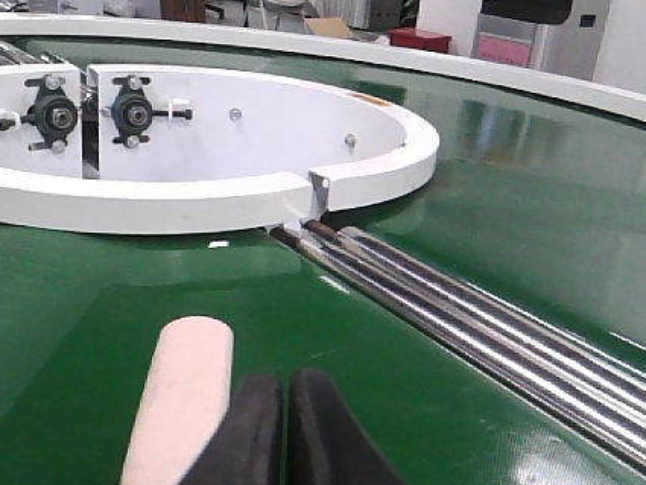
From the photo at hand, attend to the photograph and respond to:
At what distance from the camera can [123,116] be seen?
1.088m

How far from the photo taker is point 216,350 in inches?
14.20

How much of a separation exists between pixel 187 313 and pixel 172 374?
0.171 meters

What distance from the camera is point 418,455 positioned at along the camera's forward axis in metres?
0.397

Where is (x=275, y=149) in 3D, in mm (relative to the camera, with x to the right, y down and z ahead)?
(-71, -140, 1124)

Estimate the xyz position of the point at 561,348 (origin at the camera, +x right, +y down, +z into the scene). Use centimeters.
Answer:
(16.2, 7.3, 52.3)

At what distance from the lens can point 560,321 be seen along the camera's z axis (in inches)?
22.47

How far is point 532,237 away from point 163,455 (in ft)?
1.704

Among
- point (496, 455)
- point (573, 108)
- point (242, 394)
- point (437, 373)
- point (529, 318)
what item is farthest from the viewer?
point (573, 108)

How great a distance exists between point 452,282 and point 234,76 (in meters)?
0.642

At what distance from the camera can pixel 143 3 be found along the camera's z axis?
2126 mm

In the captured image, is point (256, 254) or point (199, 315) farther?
point (256, 254)

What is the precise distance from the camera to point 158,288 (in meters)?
0.536

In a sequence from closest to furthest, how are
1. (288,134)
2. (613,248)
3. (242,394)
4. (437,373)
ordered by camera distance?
(242,394)
(437,373)
(613,248)
(288,134)

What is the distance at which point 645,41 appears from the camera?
347.3 cm

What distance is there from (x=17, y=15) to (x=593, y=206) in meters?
1.206

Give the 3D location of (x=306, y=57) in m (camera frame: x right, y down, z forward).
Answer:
(-0.037, -0.408, 1.651)

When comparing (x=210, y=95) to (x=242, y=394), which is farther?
(x=210, y=95)

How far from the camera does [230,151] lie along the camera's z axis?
1142 mm

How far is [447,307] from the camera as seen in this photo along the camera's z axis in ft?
1.844

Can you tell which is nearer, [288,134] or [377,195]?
[377,195]

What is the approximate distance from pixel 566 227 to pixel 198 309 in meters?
0.417

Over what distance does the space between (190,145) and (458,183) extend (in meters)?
0.453
